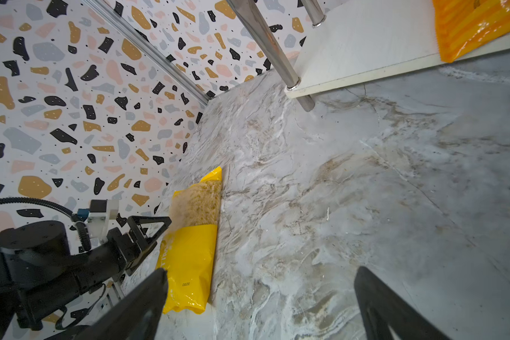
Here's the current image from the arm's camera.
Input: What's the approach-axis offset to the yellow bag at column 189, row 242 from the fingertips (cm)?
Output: Roughly 23.0 centimeters ahead of the tips.
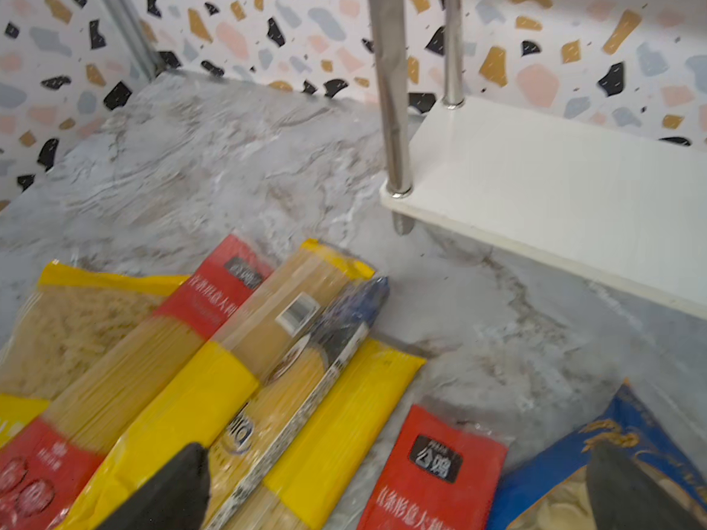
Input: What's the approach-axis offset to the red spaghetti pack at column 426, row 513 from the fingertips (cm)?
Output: Roughly 11.2 centimeters ahead of the tips.
